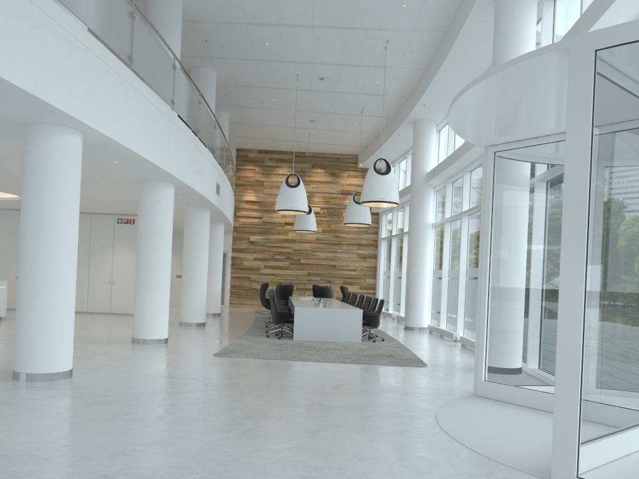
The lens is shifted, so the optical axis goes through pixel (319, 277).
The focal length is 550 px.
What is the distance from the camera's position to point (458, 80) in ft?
42.4

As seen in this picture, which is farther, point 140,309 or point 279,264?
point 279,264

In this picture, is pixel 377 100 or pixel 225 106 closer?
pixel 377 100

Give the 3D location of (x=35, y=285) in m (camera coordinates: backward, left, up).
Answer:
(-6.59, 3.38, -0.10)

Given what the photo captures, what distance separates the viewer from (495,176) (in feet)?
22.4

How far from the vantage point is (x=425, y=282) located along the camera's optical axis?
16.1 meters

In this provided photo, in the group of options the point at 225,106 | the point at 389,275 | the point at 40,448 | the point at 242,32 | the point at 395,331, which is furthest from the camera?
the point at 389,275

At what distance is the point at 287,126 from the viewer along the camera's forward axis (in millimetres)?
19551

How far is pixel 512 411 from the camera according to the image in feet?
20.2

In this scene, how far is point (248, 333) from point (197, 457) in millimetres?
8789

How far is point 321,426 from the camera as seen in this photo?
5183 mm

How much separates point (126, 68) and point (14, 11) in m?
2.43

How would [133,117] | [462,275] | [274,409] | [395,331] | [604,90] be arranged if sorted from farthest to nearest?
[395,331] > [462,275] > [133,117] > [274,409] > [604,90]

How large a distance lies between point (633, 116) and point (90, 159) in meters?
7.65

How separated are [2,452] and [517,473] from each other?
3.80 meters

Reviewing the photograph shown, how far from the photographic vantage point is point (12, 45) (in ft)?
17.1

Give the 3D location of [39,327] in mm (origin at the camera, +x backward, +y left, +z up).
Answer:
(-6606, 3341, -589)

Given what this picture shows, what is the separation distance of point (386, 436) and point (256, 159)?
19.7 metres

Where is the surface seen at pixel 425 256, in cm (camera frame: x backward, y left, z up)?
(-1606, -307, 63)

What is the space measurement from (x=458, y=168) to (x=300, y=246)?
414 inches

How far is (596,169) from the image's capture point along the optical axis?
3818 millimetres

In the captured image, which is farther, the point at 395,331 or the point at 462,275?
the point at 395,331

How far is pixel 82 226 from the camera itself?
16946 millimetres
